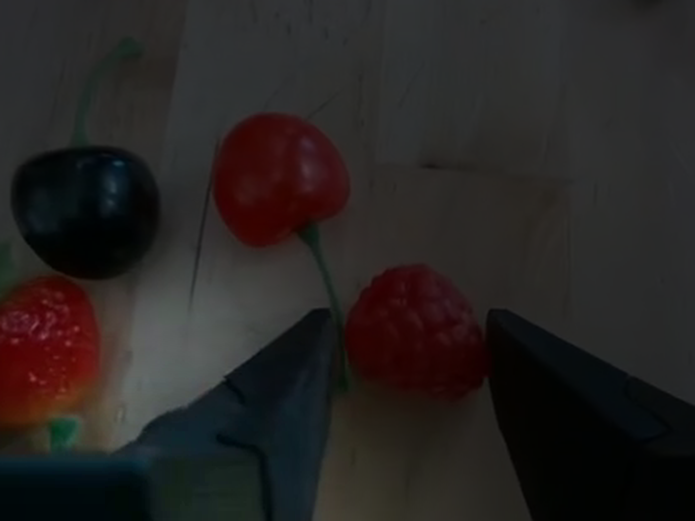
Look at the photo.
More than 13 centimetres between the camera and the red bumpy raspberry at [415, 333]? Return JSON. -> {"estimate": false}
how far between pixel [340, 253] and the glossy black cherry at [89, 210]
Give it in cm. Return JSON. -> {"estimate_cm": 4.8}
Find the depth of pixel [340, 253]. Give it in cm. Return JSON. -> {"estimate_cm": 11.4}
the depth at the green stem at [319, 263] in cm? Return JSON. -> {"estimate_cm": 11.3}
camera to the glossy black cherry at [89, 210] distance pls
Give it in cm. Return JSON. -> {"estimate_cm": 9.6}
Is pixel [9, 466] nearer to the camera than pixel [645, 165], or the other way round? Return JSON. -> {"estimate": "pixel [9, 466]"}
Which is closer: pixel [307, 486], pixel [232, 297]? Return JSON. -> {"estimate": "pixel [307, 486]"}
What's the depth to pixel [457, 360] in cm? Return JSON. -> {"estimate_cm": 9.8}
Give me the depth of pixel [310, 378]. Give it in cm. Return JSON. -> {"estimate_cm": 7.9}
